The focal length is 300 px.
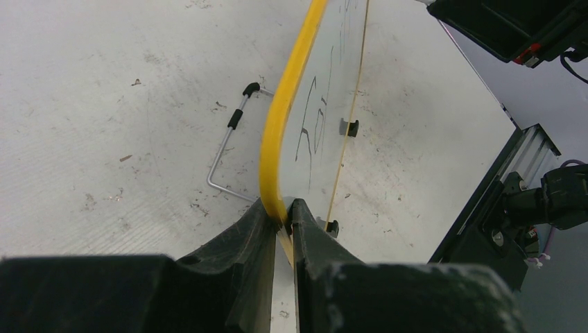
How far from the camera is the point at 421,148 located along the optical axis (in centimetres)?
51.7

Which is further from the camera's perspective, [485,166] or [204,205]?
[485,166]

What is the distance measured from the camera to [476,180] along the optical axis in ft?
1.82

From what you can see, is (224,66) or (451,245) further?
(451,245)

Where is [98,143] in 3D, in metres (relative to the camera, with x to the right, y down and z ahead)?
(-0.199, -0.027, 0.305)

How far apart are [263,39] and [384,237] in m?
0.34

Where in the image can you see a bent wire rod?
(216, 161)

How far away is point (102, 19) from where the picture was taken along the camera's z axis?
1.138 ft

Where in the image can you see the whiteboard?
[326, 83]

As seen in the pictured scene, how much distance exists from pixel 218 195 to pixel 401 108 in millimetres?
359

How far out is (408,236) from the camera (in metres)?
0.44

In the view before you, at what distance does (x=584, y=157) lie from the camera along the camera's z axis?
2.265 ft

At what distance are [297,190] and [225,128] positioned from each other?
24.6 centimetres

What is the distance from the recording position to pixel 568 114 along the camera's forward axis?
26.27 inches

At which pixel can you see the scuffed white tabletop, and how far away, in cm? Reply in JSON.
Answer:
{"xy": [104, 104], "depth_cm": 32.0}

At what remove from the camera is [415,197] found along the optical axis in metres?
0.47

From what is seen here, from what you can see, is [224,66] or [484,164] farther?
[484,164]

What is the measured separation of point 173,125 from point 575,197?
571mm

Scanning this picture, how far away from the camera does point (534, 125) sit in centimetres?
72.4

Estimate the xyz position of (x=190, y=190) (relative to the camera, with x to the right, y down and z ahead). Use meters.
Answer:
(-0.112, 0.022, 0.330)
